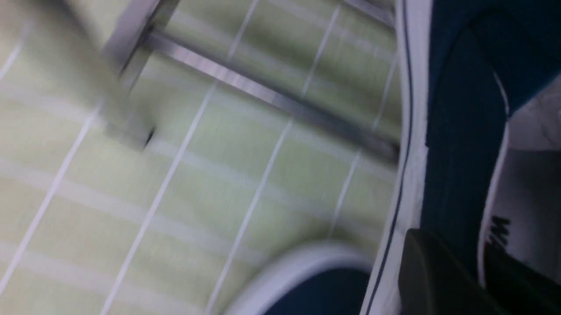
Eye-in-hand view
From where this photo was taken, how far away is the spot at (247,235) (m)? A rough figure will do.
0.22 meters
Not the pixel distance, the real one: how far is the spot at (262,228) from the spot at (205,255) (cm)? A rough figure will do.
3 centimeters
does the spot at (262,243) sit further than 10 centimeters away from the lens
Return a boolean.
true
